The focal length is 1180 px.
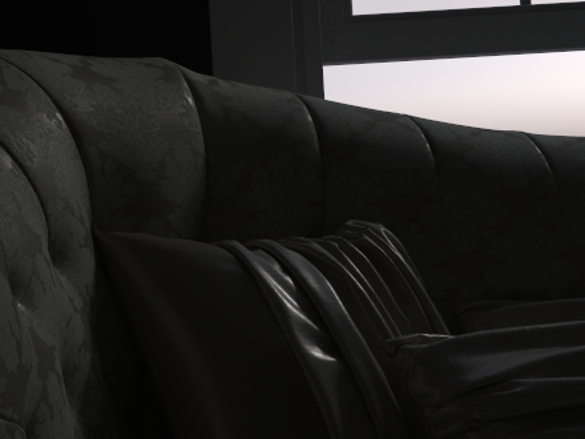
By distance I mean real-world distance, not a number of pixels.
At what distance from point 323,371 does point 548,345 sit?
0.31m

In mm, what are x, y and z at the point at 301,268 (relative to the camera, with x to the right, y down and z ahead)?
(12, 69, 1680)

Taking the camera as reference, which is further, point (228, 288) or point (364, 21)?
point (364, 21)

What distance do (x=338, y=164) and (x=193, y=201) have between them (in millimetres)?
280

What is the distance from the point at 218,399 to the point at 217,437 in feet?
0.16

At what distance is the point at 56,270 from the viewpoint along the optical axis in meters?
1.51

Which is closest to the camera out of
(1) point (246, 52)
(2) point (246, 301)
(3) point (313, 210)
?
(2) point (246, 301)

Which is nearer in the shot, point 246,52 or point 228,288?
point 228,288

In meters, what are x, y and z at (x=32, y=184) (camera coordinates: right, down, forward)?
(-0.33, -0.04, 1.48)

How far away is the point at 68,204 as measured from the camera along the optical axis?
5.10ft

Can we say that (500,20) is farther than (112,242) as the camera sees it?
Yes

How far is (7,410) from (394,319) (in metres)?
0.75

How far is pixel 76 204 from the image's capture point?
159 cm

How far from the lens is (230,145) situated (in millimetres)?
1936

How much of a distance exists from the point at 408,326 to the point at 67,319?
1.76 ft

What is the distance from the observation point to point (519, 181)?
80.3 inches

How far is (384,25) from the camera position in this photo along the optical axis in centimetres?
264

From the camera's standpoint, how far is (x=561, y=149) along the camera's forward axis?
6.96ft

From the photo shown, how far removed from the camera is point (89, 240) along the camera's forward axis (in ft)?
5.31

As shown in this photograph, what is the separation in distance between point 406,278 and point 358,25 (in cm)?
99

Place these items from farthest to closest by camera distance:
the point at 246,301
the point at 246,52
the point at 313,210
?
the point at 246,52
the point at 313,210
the point at 246,301

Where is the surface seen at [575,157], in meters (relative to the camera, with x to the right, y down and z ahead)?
(0.50, -0.11, 2.10)

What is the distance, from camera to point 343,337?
1.60 meters
